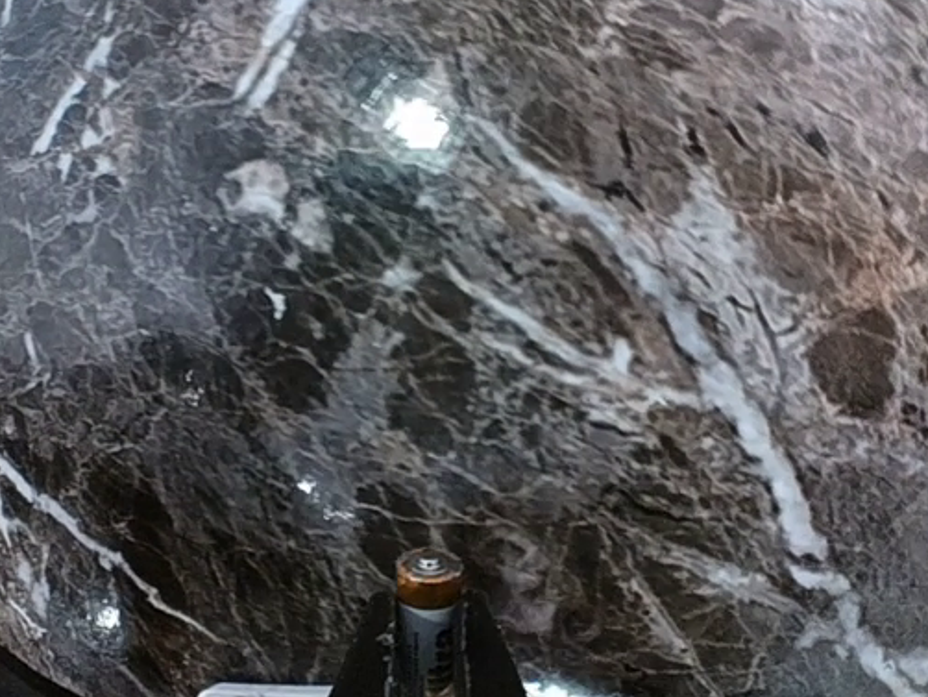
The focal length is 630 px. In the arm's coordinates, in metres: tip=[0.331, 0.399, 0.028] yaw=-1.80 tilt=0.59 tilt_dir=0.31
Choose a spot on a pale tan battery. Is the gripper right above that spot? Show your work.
Pale tan battery: pixel (427, 572)
Where the gripper would land: (426, 617)
Error right in the image ≈ 0.004 m
Error up in the image ≈ 0.013 m
Image right, in the arm's axes = (cos(yaw), sin(yaw)) = (cos(-1.80), sin(-1.80)) = (-0.227, -0.974)
Image up, in the arm's axes = (-sin(yaw), cos(yaw)) = (0.974, -0.227)
Move = error right × image right + error up × image up = 0.004 × (-0.227, -0.974) + 0.013 × (0.974, -0.227) = (0.012, -0.007) m
New position = tip + move = (0.331, 0.399) + (0.012, -0.007) = (0.343, 0.392) m
Distance to move = √(0.012² + (-0.007)²) = 0.014 m
Lined up (within 0.02 m)? 0.014 < 0.02, so yes
